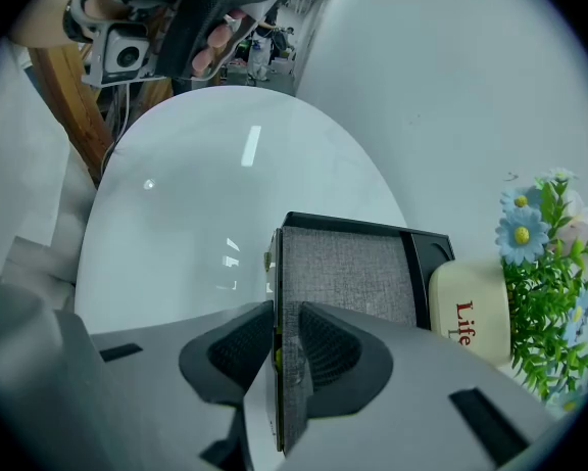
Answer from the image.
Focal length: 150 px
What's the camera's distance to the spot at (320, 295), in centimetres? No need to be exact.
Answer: About 12 cm
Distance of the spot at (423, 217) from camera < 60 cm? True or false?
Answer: True
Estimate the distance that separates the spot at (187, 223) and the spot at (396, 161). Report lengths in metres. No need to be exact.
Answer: About 0.47 m
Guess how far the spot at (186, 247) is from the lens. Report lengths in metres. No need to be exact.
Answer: About 0.16 m
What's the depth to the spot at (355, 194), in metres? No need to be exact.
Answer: About 0.27 m
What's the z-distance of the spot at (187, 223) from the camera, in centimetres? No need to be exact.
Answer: About 17 cm
